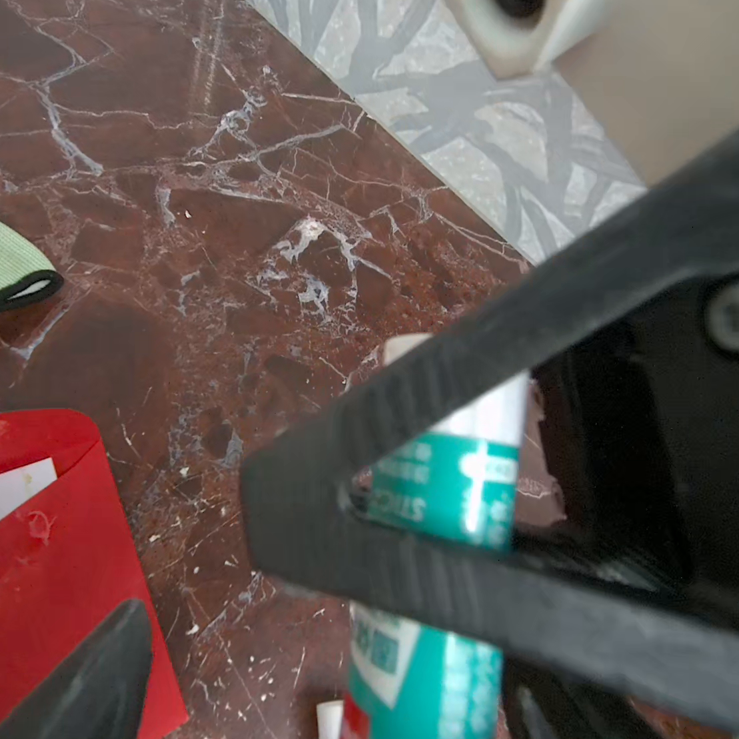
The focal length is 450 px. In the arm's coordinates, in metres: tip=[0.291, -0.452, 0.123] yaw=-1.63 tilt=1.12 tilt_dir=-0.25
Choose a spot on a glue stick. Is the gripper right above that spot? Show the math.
Glue stick: at (448, 496)
Spot straight below the gripper: (323, 620)
Error right in the picture ≈ 0.000 m
Error up in the picture ≈ 0.009 m
Picture right, in the arm's axes = (cos(yaw), sin(yaw)) = (cos(-1.63), sin(-1.63)) = (-0.059, -0.998)
Picture up, in the arm's axes = (-sin(yaw), cos(yaw)) = (0.998, -0.059)
Move = error right × picture right + error up × picture up = 0.000 × (-0.059, -0.998) + 0.009 × (0.998, -0.059) = (0.009, -0.001) m
New position = tip + move = (0.291, -0.452) + (0.009, -0.001) = (0.300, -0.453) m
Distance to move = √(0.009² + (-0.001)²) = 0.009 m
Lined up (within 0.02 m)? 0.009 < 0.02, so yes
